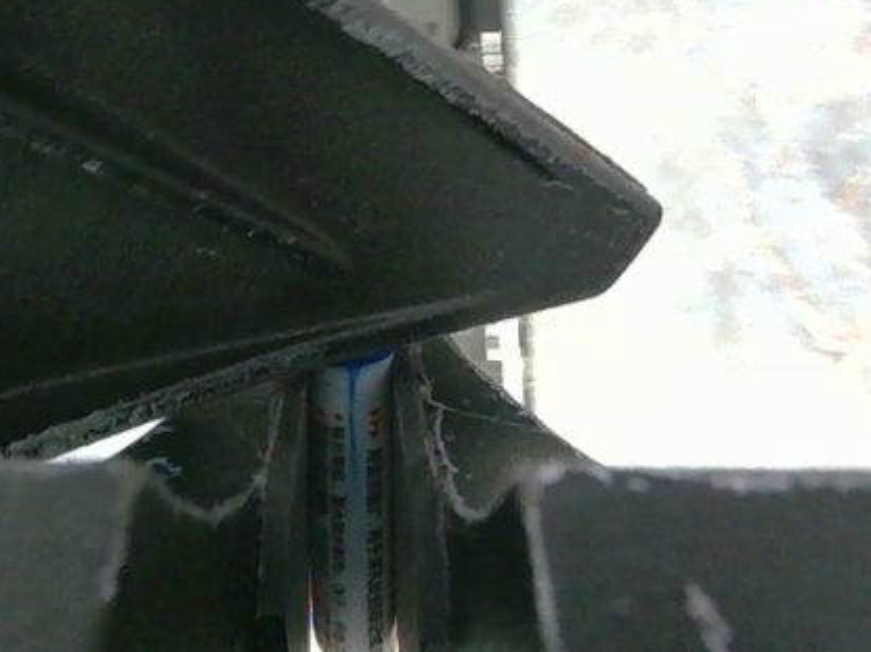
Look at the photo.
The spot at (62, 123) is 0.21 m above the work surface.
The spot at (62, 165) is 0.21 m above the work surface.
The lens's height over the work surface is 0.24 m.
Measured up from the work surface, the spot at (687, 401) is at 0.00 m.
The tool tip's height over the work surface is 0.15 m.
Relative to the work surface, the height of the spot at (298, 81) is 0.19 m.
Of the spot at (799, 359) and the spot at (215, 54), the spot at (215, 54) is higher.
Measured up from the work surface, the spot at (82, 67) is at 0.21 m.
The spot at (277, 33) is 0.20 m above the work surface.
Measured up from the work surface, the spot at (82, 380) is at 0.21 m.
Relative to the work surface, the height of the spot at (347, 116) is 0.19 m.
